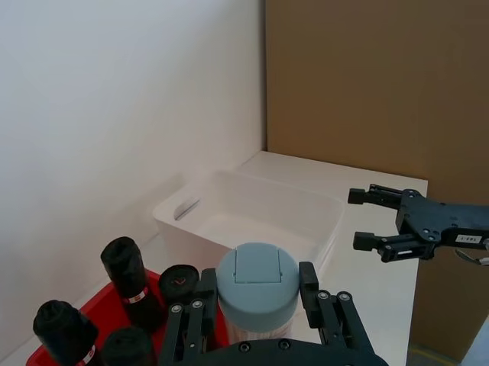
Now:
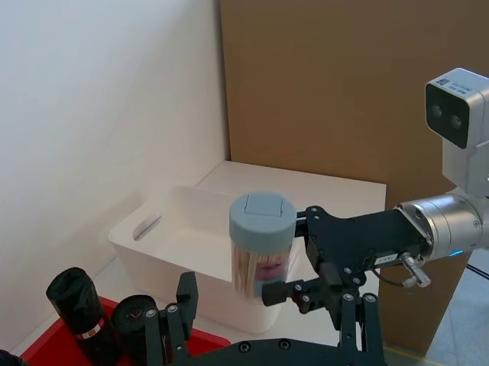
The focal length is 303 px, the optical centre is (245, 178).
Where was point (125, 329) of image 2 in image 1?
[171, 294]
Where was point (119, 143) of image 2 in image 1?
[165, 127]
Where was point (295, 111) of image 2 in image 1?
[336, 103]
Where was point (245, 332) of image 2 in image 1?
hidden
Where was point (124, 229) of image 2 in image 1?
[166, 208]
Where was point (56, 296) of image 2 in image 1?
[109, 260]
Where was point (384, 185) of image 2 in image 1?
[426, 181]
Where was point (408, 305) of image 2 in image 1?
[444, 309]
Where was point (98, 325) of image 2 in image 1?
[143, 292]
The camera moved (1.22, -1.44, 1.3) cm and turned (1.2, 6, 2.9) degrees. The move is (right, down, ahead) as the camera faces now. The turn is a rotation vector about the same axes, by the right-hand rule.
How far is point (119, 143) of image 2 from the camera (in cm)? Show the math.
Match in image 1: (165, 127)
Lens distortion: small
Without the rotation = (165, 127) rotated by (-1.2, -6, -2.9) degrees = (128, 137)
Shift in x = 128 - 119 = 9 px, too small to triangulate
Depth ~ 57.7 cm
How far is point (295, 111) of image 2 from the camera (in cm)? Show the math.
Match in image 1: (336, 103)
Lens distortion: small
Without the rotation = (336, 103) rotated by (-1.2, -6, -2.9) degrees = (298, 108)
Shift in x = 298 - 295 = 3 px, too small to triangulate
Depth ~ 80.9 cm
